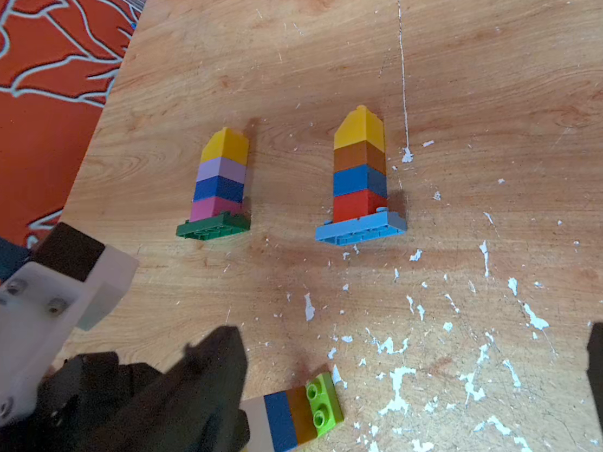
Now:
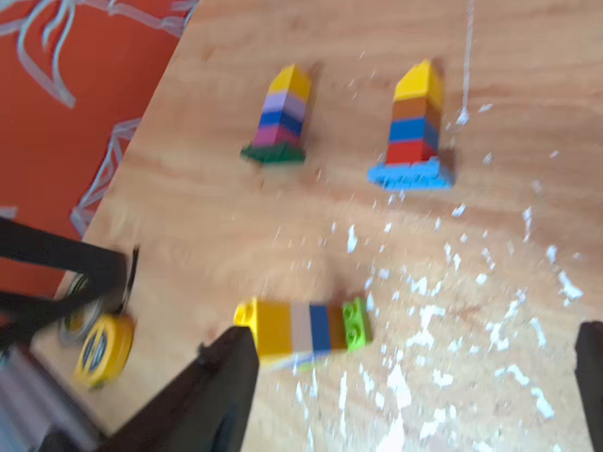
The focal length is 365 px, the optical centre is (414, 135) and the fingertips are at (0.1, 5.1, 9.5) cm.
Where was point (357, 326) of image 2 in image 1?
[324, 406]
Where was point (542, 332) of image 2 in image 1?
[516, 373]
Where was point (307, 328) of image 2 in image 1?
[266, 429]
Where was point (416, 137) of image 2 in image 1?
[360, 187]
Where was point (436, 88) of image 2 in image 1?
[376, 131]
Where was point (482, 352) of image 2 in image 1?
[459, 407]
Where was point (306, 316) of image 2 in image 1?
[263, 413]
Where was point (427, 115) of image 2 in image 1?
[369, 161]
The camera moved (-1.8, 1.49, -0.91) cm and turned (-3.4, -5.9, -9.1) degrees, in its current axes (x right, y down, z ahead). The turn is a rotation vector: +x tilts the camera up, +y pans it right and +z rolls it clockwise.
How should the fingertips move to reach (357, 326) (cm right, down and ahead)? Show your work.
In image 1: (324, 406)
Lens distortion: small, but non-square pixels can throw off triangulation
Estimated depth ≈ 27.9 cm
Right of the camera ≈ -4.4 cm
Down from the camera ≈ 13.7 cm
From the fingertips = (right, down, depth) - fingertips = (-4.4, 13.7, 27.9) - (0.1, 5.1, 9.5) = (-4.5, 8.6, 18.4) cm
Is that point where the fingertips would close? no
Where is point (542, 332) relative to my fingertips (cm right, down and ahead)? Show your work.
In image 1: (516, 373)
Lens distortion: small
With the camera's turn undone = (516, 373) rotated by (3.4, 5.9, 9.1) degrees = (515, 365)
Disparity in y = 365 - 332 = 33 px
Pixels from centre = 365 - 135 = 230 px
Depth = (focal length · move down - pixels from centre · move ahead) / disparity = (365 · 1.49 - 230 · (-0.91)) / 33 = (543.85 - (-209.3)) / 33 = 753.15 / 33 = 22.8 cm
Right of the camera ≈ 8.0 cm
Down from the camera ≈ 11.5 cm
From the fingertips = (right, down, depth) - fingertips = (8.0, 11.5, 22.8) - (0.1, 5.1, 9.5) = (7.9, 6.4, 13.3) cm
Is that point where the fingertips would close? no
